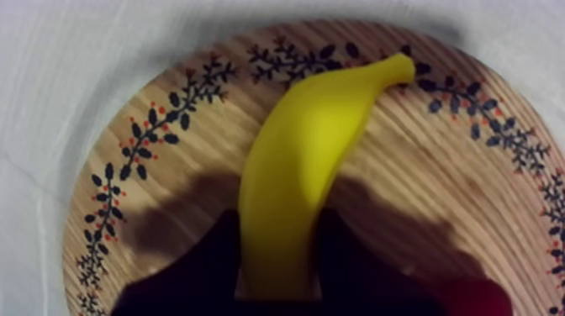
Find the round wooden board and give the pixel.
(168, 168)
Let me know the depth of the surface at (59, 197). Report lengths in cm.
~16 centimeters.
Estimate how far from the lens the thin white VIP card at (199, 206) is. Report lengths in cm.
No thin white VIP card in this image.
